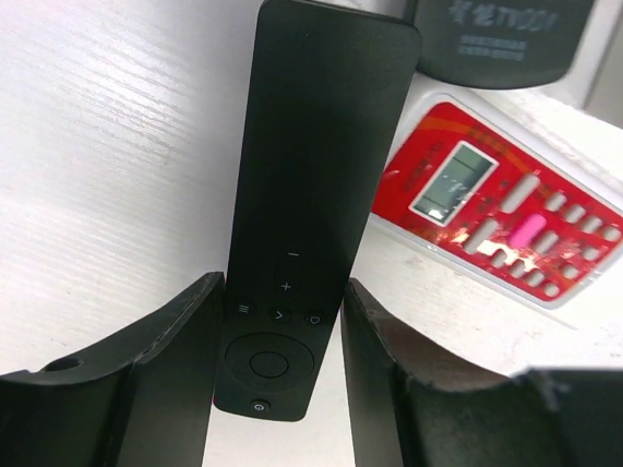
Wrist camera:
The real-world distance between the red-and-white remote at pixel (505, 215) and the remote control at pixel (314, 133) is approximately 80 millimeters.
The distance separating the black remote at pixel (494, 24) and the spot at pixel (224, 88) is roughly 79 millimeters.
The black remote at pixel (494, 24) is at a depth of 111 millimeters.
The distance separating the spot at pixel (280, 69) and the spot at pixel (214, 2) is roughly 40 millimeters.
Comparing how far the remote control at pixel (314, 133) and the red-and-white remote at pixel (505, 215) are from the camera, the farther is the red-and-white remote.
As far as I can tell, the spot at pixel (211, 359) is 123 millimeters from the camera.
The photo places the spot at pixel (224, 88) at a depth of 135 millimeters.
